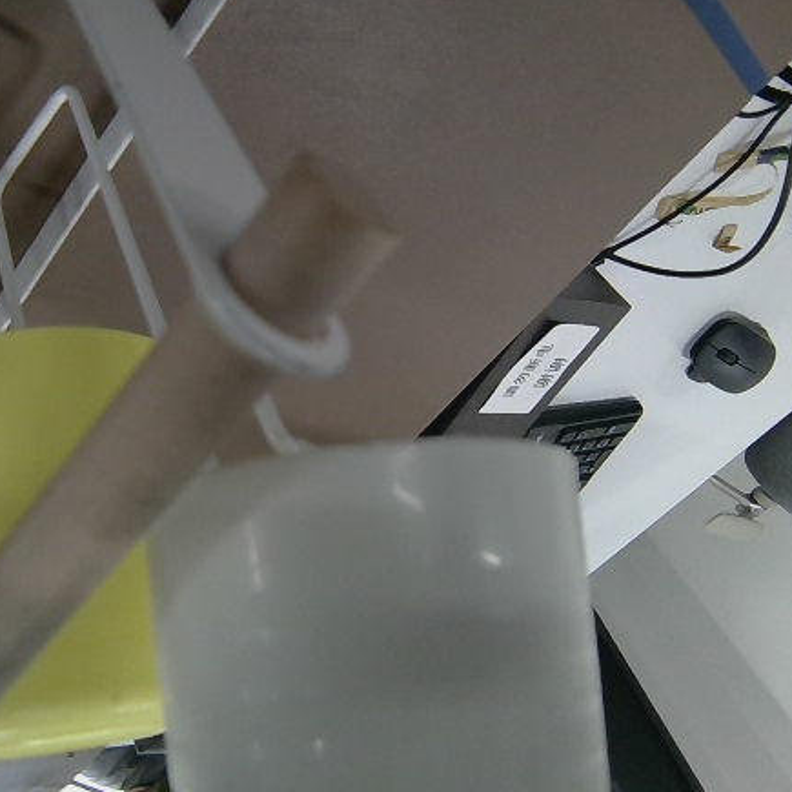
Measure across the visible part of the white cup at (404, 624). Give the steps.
Physical size ≈ 6.2 cm
Opposite edges: (158, 643), (589, 610)
Size in the image = √((589 - 158)² + (643 - 610)²) = 432 px
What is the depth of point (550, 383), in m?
0.56
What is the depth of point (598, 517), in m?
0.96
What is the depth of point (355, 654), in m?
0.10
